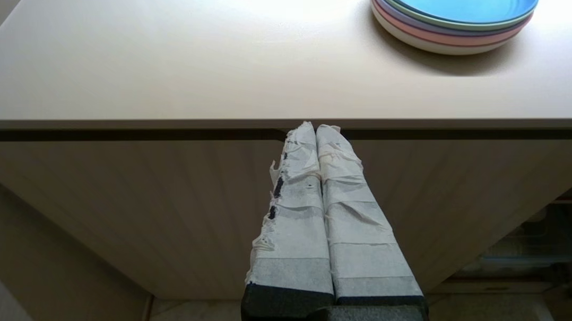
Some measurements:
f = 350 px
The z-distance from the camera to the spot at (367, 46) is 42.6cm.
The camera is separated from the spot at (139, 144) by 39.5cm.
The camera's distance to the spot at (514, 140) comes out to 39.1cm.
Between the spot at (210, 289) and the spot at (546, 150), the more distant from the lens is the spot at (210, 289).
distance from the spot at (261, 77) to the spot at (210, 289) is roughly 75.6cm
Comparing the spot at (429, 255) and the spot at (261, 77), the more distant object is the spot at (429, 255).
